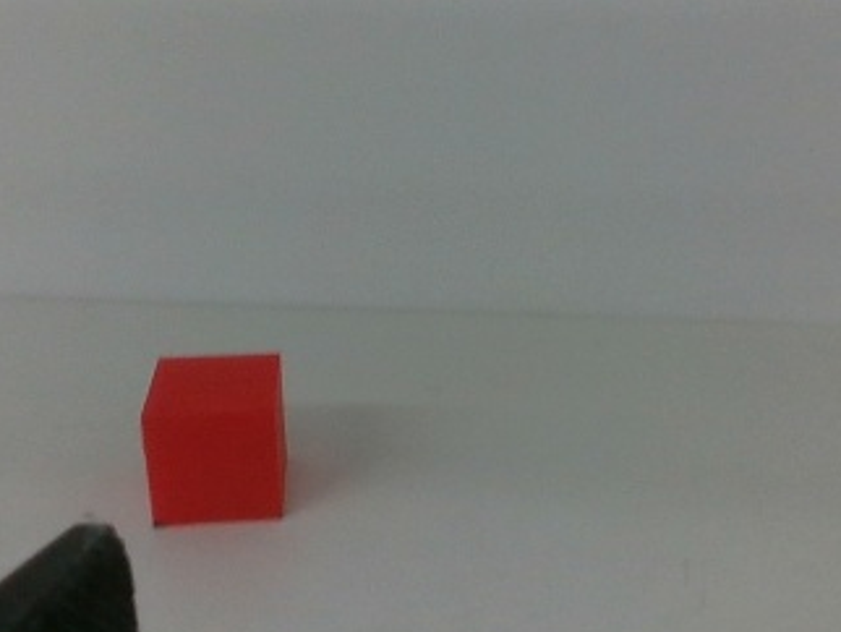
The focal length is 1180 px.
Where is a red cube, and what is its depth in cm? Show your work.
Pixel: (215, 453)
Endpoints: (209, 356), (218, 520)
Span in the image = √((218 − 209)² + (520 − 356)²) = 164 px
Real span ≈ 6.7 cm
Distance from the camera = focal length × real span ÷ span in the image = 1180 × 6.7 ÷ 164 = 48.2 cm
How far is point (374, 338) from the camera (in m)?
0.625
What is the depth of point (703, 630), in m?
0.410
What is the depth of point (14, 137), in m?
0.621
